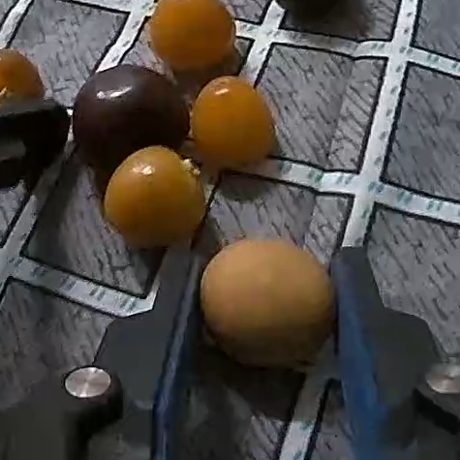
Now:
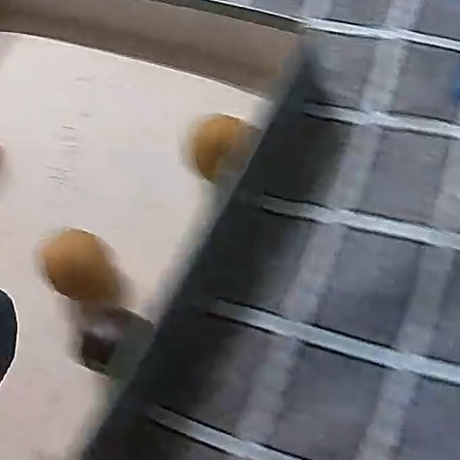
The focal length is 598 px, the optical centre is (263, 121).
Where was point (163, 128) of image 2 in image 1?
out of view
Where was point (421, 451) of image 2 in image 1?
out of view
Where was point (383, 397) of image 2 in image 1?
out of view
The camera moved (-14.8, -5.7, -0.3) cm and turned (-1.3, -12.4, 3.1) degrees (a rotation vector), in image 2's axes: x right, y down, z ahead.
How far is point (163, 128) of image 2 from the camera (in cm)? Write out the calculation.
Same point in image 1: out of view, so can't triangulate
Estimated depth ~ 24.4 cm
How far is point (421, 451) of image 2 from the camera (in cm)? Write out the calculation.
Same point in image 1: out of view, so can't triangulate
Estimated depth ~ 15.7 cm
